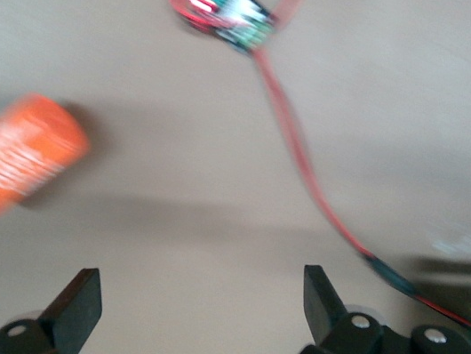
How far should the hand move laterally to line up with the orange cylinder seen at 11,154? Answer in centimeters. 13 cm to the left.
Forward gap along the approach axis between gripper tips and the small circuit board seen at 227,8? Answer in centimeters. 9 cm.
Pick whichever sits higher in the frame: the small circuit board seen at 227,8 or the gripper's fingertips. The small circuit board seen at 227,8.
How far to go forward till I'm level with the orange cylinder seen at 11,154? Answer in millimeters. 56 mm.
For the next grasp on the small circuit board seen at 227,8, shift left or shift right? Right.
